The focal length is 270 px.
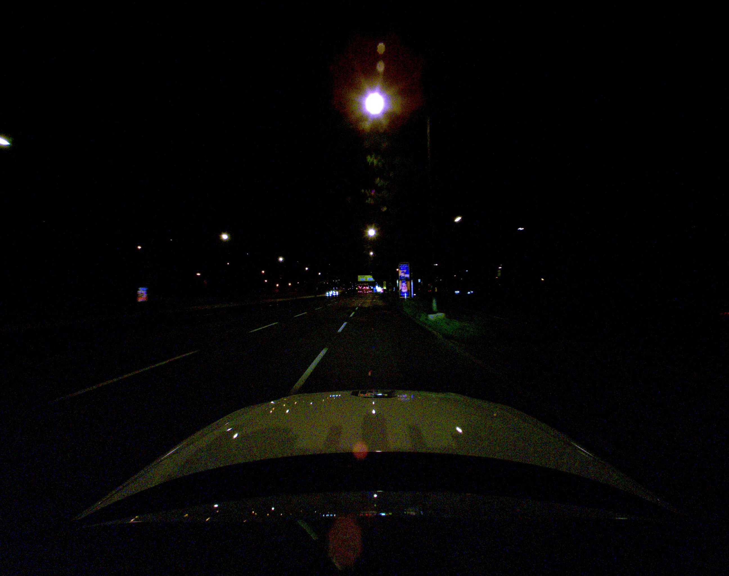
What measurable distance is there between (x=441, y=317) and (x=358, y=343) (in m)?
3.67

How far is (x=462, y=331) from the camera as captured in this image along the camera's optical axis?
8.36 meters

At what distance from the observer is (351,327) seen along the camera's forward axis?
1076 centimetres

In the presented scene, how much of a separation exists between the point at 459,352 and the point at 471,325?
2.57 m

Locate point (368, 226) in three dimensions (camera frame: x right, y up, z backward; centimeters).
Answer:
(-5, 381, -1768)

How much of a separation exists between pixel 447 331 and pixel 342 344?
3.60 metres

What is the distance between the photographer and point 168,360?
19.0 ft

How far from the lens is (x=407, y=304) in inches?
798

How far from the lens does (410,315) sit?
1508 centimetres

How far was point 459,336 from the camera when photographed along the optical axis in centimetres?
820

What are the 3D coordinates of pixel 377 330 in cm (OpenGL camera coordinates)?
(28, -161, -998)

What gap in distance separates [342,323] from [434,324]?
4084 mm

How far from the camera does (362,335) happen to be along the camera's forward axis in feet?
29.5

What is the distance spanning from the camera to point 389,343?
759cm

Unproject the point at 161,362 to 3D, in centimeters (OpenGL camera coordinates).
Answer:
(-430, -155, -562)

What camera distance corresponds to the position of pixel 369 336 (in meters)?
8.78
